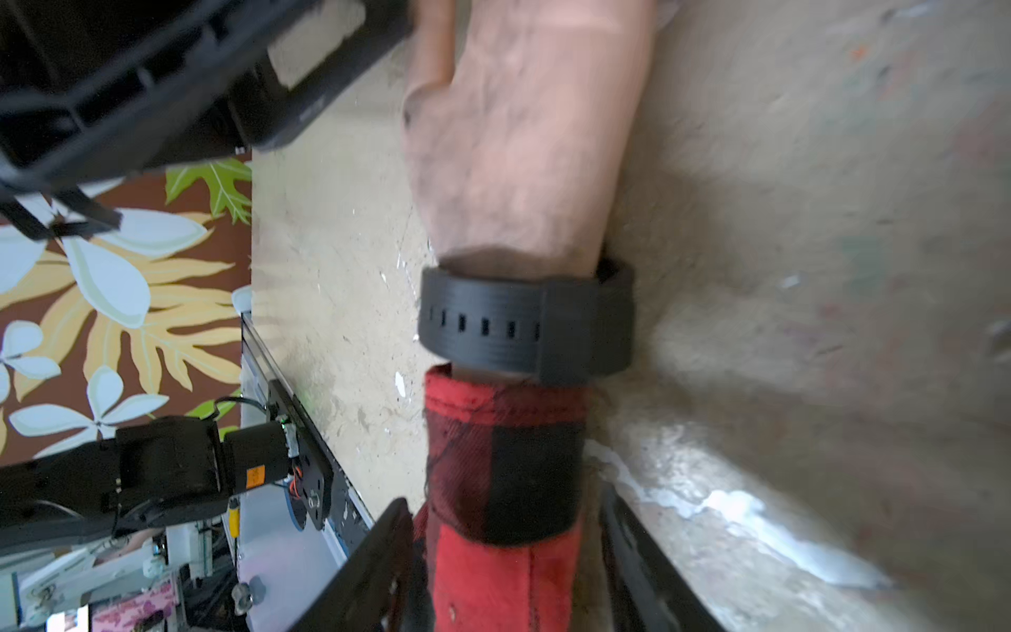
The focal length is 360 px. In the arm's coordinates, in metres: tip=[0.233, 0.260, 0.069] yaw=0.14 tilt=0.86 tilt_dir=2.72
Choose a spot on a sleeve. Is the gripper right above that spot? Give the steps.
Sleeve: at (504, 438)
Going straight down, the gripper lands at: (514, 511)
Gap right in the image ≈ -0.002 m
Gap up in the image ≈ 0.019 m
Image right, in the arm's axes = (cos(yaw), sin(yaw)) = (cos(0.14), sin(0.14)) = (0.990, 0.140)
Image up, in the arm's axes = (-sin(yaw), cos(yaw)) = (-0.140, 0.990)
Move = gap right · image right + gap up · image up = -0.002 · (0.990, 0.140) + 0.019 · (-0.140, 0.990) = (-0.005, 0.019) m
New position = tip + move = (0.233, 0.260) + (-0.005, 0.019) = (0.228, 0.279) m
Distance to move = √((-0.005)² + 0.019²) = 0.01965 m
Lined up (within 0.02 m)? 0.01965 < 0.02, so yes
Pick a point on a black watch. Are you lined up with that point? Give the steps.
Black watch: at (525, 322)
Going straight down, the gripper lands at: (514, 511)
Gap right in the image ≈ 0.007 m
Gap up in the image ≈ 0.050 m
Image right, in the arm's axes = (cos(yaw), sin(yaw)) = (cos(0.14), sin(0.14)) = (0.990, 0.140)
Image up, in the arm's axes = (-sin(yaw), cos(yaw)) = (-0.140, 0.990)
Move = gap right · image right + gap up · image up = 0.007 · (0.990, 0.140) + 0.050 · (-0.140, 0.990) = (0.000, 0.050) m
New position = tip + move = (0.233, 0.260) + (0.000, 0.050) = (0.233, 0.310) m
Distance to move = √(0.000² + 0.050²) = 0.050 m
Lined up (within 0.02 m)? 0.050 ≥ 0.02, so no
